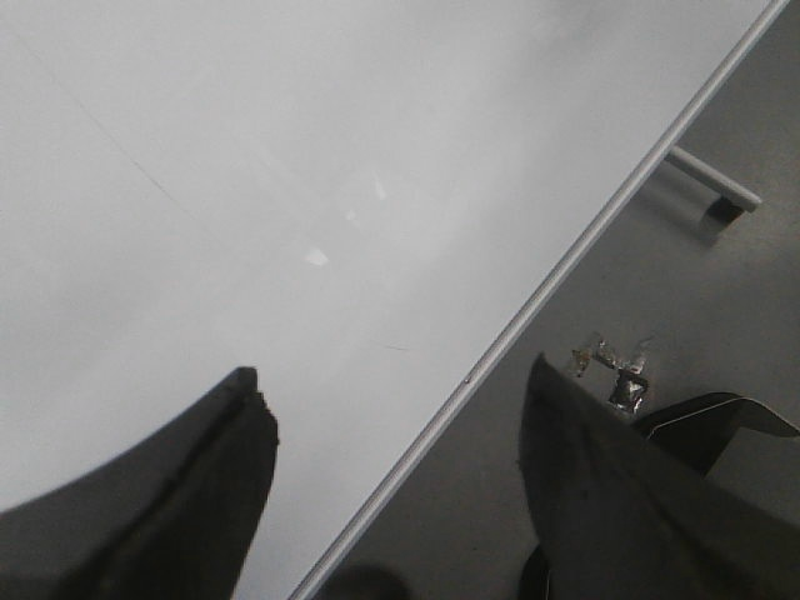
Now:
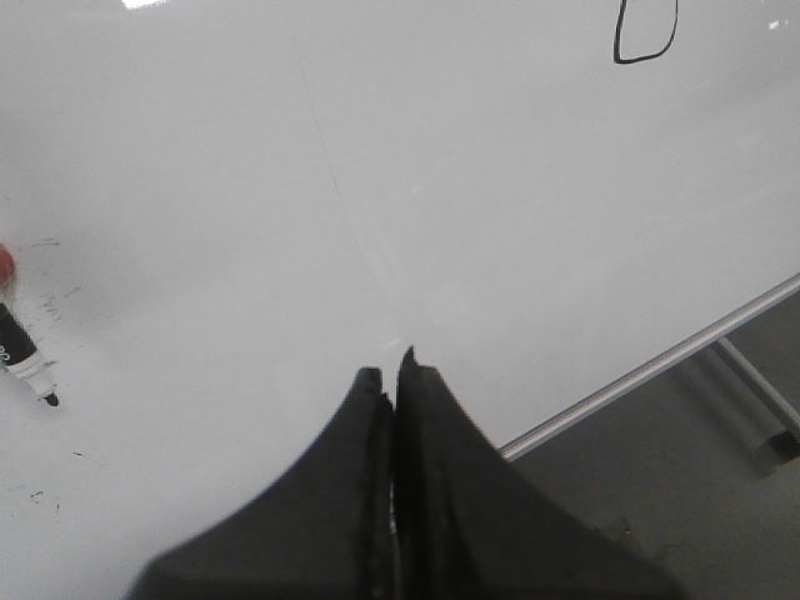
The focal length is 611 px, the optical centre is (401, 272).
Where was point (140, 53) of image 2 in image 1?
out of view
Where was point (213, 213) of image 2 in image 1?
[6, 289]
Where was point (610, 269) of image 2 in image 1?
[528, 142]
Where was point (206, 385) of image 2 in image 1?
hidden
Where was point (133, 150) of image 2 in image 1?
out of view
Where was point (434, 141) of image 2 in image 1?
[267, 77]
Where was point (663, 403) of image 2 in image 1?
hidden
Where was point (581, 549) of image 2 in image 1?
on the gripper
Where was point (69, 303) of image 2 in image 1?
out of view
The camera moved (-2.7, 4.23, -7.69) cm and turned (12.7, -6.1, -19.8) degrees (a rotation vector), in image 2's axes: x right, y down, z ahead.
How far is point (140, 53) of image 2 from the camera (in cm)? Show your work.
In image 1: out of view, so can't triangulate
Depth ~ 28.0 cm
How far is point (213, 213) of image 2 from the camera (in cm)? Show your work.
In image 1: (6, 289)
Lens distortion: small
With the camera's turn undone = (6, 289) rotated by (-12.7, 6.1, 19.8) degrees = (83, 301)
Disparity in x = 83 - 213 = -130 px
Pixels from centre = 83 - 401 = -318 px
Depth = (focal length * move right - pixels from centre * move ahead) / disparity = (611 * (-2.7) - (-318) * (-7.69)) / (-130) = (-1649.7 - 2445.42) / (-130) = -4095.12 / (-130) = 31.5 cm
